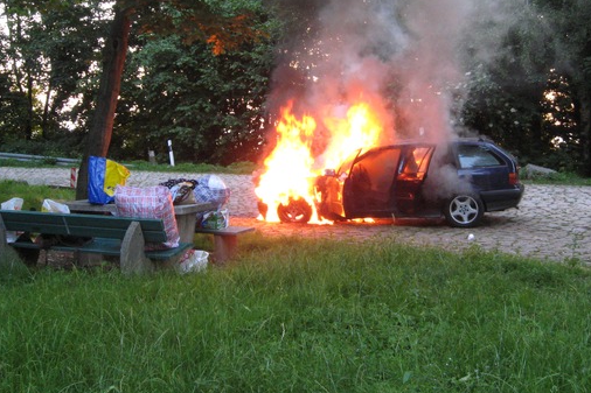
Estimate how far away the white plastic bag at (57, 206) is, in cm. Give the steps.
Opposite edges: (41, 205), (70, 209)
Physical size: about 30.7 cm
Apparent size = sqrt((70 - 41)^2 + (209 - 205)^2) = 29 px
Focal length: about 670 px
Depth = focal length * physical size / apparent size = 670 * 30.7 / 29 = 709.3 cm
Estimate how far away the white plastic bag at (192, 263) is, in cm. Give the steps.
Opposite edges: (179, 263), (208, 263)
Physical size: about 29.8 cm
Apparent size = 208 - 179 = 29 px
Depth = focal length * physical size / apparent size = 670 * 29.8 / 29 = 688.5 cm
